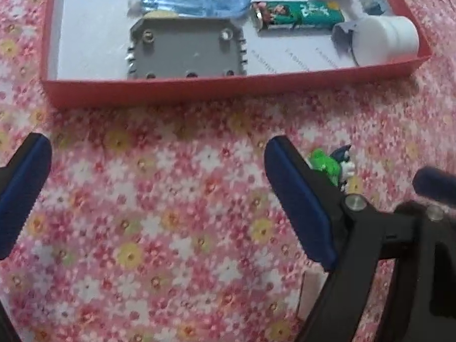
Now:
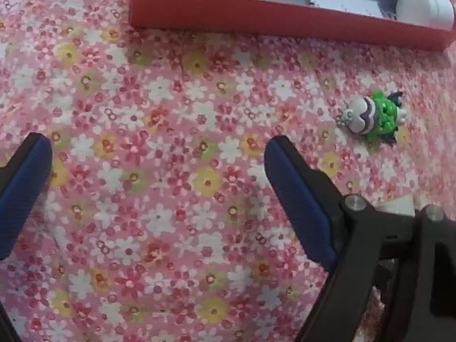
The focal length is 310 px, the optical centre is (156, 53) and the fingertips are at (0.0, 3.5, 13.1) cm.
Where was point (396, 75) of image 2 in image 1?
[349, 120]
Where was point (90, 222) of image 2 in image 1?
[29, 290]
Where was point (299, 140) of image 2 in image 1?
[226, 210]
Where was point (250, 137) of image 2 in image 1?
[171, 213]
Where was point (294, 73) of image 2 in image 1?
[222, 140]
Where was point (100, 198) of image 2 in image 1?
[36, 270]
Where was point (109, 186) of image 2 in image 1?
[43, 260]
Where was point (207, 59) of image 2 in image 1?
[128, 136]
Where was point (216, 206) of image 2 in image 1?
[139, 277]
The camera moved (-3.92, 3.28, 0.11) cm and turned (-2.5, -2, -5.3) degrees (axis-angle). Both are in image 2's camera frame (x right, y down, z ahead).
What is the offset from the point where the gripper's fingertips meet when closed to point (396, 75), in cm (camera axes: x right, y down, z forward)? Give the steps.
Same point in image 1: (349, 120)
Lens distortion: too large to triangulate
Depth by eye ≈ 16.7 cm
Right of the camera ≈ 16.8 cm
Down from the camera ≈ 1.5 cm
From the fingertips = (right, down, depth) - fingertips = (16.8, 1.5, 16.7) - (0.0, 3.5, 13.1) = (16.8, -2.0, 3.6) cm
Between the fingers? no
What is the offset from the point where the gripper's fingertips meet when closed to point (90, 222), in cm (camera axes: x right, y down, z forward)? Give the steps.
Same point in image 1: (29, 290)
Lens distortion: too large to triangulate
Depth by eye ≈ 11.3 cm
Right of the camera ≈ -2.7 cm
Down from the camera ≈ 7.0 cm
From the fingertips = (right, down, depth) - fingertips = (-2.7, 7.0, 11.3) - (0.0, 3.5, 13.1) = (-2.7, 3.5, -1.8) cm
Between the fingers? no
